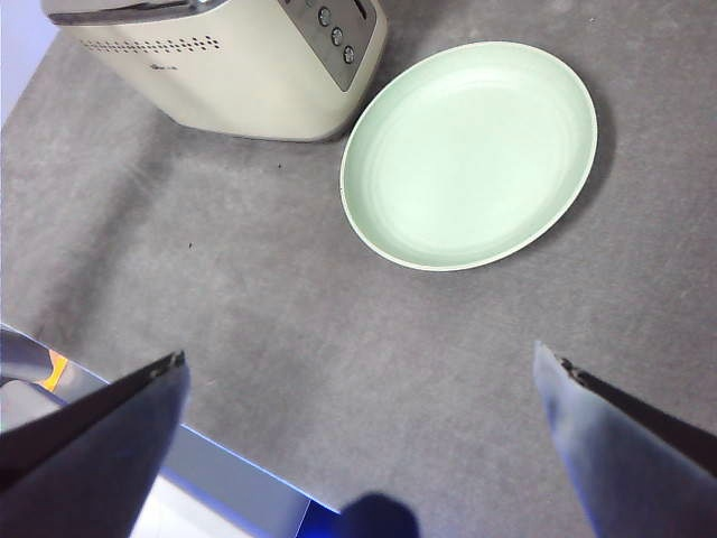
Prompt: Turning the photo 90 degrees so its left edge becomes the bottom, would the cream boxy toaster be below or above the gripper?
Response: Below.

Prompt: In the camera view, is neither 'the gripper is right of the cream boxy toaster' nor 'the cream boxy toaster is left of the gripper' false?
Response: Yes.

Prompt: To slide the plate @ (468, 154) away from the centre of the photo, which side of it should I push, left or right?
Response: Left.

